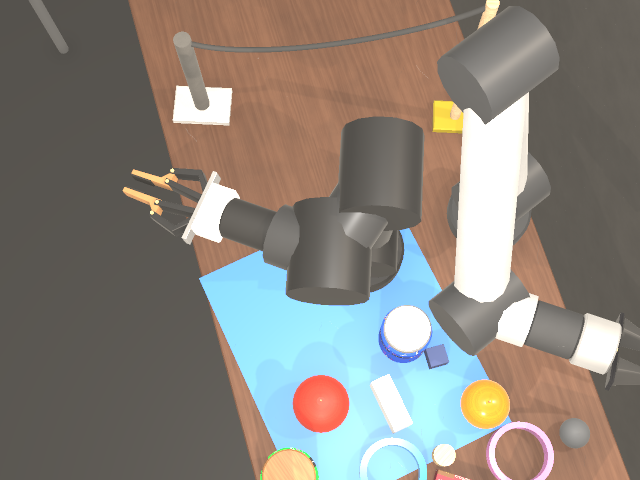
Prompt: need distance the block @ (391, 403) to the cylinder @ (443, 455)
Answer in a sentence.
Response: The block @ (391, 403) and the cylinder @ (443, 455) sit about 10 centimetres from each other.

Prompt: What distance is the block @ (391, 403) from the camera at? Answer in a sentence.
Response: The distance from the camera to the block @ (391, 403) comes out to 128 centimetres.

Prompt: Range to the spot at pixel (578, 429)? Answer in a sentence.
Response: Along the camera's viewing axis, the spot at pixel (578, 429) is 128 centimetres out.

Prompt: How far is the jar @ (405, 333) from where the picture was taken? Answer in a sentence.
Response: The distance between the lens and the jar @ (405, 333) is 126 centimetres.

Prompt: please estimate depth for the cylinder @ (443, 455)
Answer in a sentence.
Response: The camera sees the cylinder @ (443, 455) at a depth of 128 centimetres.

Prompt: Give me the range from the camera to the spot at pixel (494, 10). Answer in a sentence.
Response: Relative to the camera, the spot at pixel (494, 10) sits at a depth of 111 centimetres.

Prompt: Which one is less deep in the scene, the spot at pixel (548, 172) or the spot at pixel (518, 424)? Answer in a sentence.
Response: Between the spot at pixel (548, 172) and the spot at pixel (518, 424), the one more in the foreground is the spot at pixel (518, 424).

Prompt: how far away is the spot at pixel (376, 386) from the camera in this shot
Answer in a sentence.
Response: The depth of the spot at pixel (376, 386) is 129 centimetres.

